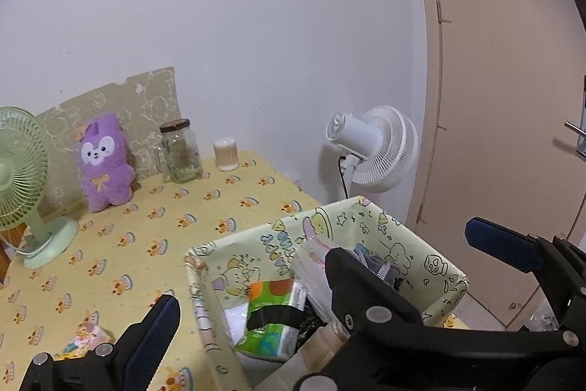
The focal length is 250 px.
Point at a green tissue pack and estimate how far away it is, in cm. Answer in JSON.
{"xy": [271, 320], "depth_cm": 20.1}
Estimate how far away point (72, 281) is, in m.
0.32
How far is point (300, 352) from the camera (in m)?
0.17
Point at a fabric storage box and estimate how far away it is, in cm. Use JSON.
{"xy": [224, 355], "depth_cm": 14.1}
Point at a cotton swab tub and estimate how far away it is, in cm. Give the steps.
Pixel: (226, 154)
Edges: (224, 138), (228, 171)
Size in the image = sqrt((228 - 224)**2 + (171 - 138)**2) = 33 px
Real size ~ 7.9 cm
Distance from the camera = focal length * real size / size in the image = 250 * 7.9 / 33 = 59.8 cm
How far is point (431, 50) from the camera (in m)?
0.72
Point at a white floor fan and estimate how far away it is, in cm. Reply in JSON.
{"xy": [376, 147], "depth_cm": 67.5}
